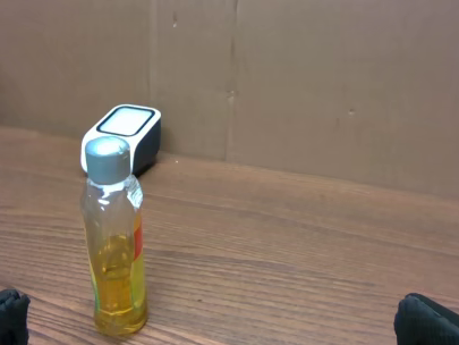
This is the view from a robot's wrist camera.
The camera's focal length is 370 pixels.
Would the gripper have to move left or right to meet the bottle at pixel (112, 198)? left
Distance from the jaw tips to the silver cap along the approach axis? 16.6 centimeters
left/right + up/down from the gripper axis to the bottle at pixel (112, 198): 7.9 centimeters to the left, then 5.3 centimeters down
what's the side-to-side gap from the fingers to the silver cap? 8.0 centimeters to the left
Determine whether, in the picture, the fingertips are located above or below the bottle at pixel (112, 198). below
